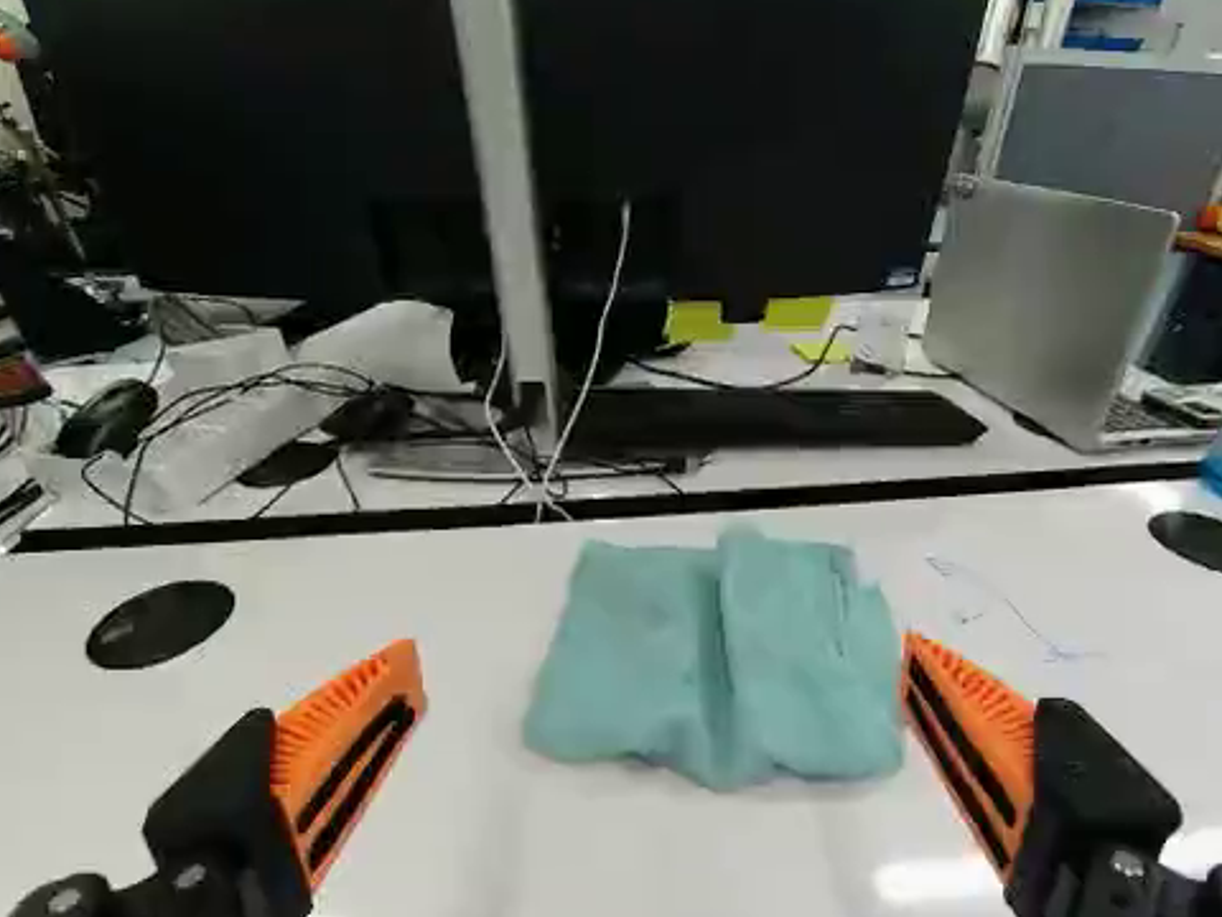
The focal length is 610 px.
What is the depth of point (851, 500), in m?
0.591
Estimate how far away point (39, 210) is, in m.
3.511
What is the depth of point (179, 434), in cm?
49.5
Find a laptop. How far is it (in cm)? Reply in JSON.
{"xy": [1047, 286], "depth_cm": 63.0}
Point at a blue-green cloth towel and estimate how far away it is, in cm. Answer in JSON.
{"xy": [729, 663], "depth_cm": 36.3}
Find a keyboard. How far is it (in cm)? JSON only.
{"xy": [622, 419], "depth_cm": 62.1}
